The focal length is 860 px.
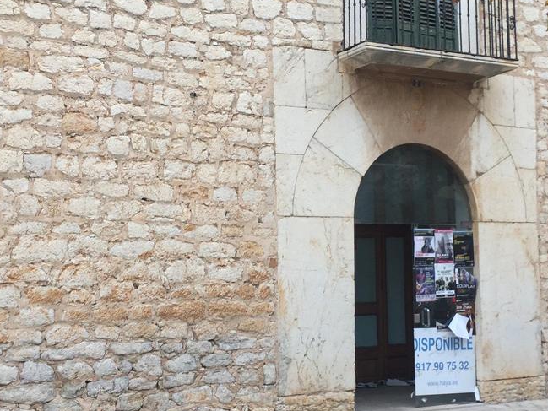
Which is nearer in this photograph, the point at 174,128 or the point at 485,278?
the point at 174,128

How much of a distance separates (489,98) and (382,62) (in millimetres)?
1605

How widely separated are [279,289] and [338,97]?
6.21ft

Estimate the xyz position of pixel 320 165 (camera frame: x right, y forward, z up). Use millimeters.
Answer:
(427, 7874, 364)

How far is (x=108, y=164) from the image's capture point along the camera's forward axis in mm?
7027

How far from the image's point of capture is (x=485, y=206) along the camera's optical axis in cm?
869

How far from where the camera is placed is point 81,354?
6813 mm

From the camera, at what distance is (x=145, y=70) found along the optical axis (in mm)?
7239

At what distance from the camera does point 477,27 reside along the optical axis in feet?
27.6

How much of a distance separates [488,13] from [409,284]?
10.5 feet

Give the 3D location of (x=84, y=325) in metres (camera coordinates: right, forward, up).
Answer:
(-1.50, 6.84, -0.95)

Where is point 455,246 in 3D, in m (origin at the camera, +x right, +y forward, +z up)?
(1.84, 8.67, -0.42)

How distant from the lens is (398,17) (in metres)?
8.17

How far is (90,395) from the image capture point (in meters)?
6.82

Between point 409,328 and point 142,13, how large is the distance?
4.86m

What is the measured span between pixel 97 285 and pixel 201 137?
1.54m

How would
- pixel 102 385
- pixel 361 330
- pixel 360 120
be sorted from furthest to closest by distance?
pixel 361 330 → pixel 360 120 → pixel 102 385

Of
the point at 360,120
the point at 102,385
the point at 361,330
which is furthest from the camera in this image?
the point at 361,330

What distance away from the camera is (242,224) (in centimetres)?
751

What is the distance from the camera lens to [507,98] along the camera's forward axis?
8945 millimetres

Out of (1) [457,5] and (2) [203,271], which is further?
(1) [457,5]

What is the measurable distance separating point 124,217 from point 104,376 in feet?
4.22

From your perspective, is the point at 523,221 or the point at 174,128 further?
the point at 523,221
